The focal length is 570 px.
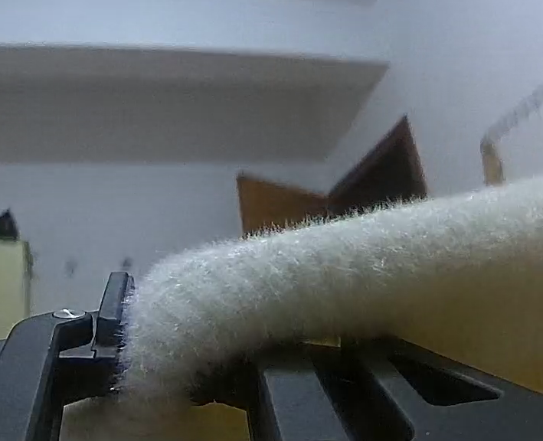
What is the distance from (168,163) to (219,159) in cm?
28.6

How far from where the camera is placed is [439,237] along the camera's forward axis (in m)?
0.101

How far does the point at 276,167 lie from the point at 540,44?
5.785ft

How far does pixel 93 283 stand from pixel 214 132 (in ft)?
3.503

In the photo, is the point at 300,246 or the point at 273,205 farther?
the point at 273,205

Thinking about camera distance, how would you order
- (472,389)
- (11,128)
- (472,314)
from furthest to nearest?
(11,128), (472,314), (472,389)

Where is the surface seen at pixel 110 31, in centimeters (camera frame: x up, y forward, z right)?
(76.3, 216.9, -63.7)

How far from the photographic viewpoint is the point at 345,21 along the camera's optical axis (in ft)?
8.616

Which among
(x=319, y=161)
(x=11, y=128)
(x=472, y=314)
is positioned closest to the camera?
(x=472, y=314)

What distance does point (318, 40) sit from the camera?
253.0 centimetres

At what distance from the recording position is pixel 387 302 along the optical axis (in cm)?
10.0

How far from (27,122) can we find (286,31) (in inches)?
55.66

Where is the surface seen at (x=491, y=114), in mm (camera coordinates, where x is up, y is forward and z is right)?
(361, 1971, 815)

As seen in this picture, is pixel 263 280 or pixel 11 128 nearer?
pixel 263 280

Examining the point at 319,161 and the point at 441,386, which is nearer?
the point at 441,386

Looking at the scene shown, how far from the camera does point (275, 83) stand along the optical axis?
8.784 feet

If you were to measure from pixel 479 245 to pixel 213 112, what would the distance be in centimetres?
313.1

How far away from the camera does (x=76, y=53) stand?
2160 mm

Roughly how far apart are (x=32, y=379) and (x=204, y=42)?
7.781 feet

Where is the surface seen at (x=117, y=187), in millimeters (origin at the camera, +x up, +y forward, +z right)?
(166, 2847, -780)

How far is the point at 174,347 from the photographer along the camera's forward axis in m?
0.095

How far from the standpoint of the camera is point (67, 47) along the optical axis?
211.8cm

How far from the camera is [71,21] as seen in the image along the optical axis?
212.2 centimetres
